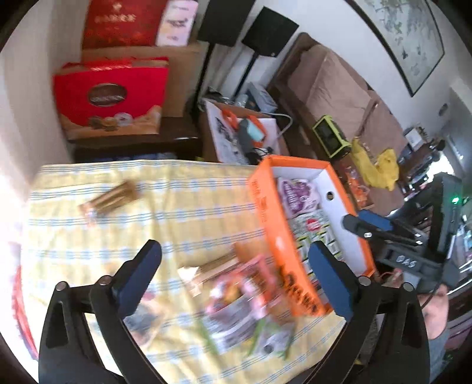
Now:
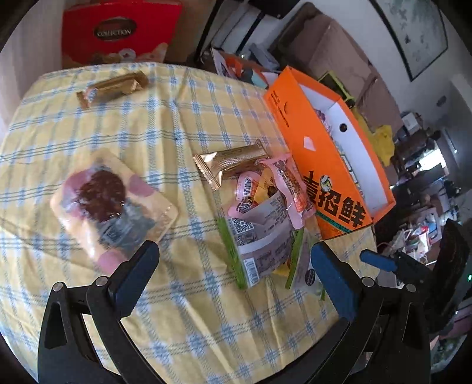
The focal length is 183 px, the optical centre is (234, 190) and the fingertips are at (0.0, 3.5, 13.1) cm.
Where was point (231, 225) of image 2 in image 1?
[206, 322]
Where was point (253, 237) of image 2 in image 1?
[221, 329]
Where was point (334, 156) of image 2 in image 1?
[296, 257]
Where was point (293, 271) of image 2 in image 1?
[256, 343]
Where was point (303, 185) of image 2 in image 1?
[273, 279]
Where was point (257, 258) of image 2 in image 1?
[224, 341]
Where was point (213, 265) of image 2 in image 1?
[196, 341]
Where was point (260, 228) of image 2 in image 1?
[226, 324]
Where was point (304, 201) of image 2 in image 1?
[271, 293]
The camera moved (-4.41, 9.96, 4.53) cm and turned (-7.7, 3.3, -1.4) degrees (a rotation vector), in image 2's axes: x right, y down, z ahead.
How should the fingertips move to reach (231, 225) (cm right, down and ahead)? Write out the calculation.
In image 1: (206, 322)
Lens distortion: too large to triangulate
Depth by eye ≈ 13.7 cm
Right of the camera = (x − centre x) × depth / focal length = (231 − 234) × 13.7 / 183 = -0.2 cm
Down from the camera = (y − centre y) × depth / focal length = (225 − 190) × 13.7 / 183 = 2.6 cm
From the fingertips = (right, down, depth) − fingertips = (-0.2, 2.6, 13.7) − (0.0, 3.5, 13.1) = (-0.2, -0.9, 0.6) cm
Between the fingers? maybe
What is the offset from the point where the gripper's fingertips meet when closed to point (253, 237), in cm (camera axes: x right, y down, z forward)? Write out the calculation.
In image 1: (221, 329)
Lens distortion: too large to triangulate
Depth by eye ≈ 13.8 cm
Right of the camera = (x − centre x) × depth / focal length = (253 − 234) × 13.8 / 183 = 1.4 cm
Down from the camera = (y − centre y) × depth / focal length = (237 − 190) × 13.8 / 183 = 3.5 cm
From the fingertips = (right, down, depth) − fingertips = (1.4, 3.5, 13.8) − (0.0, 3.5, 13.1) = (1.4, 0.0, 0.7) cm
Between the fingers? maybe
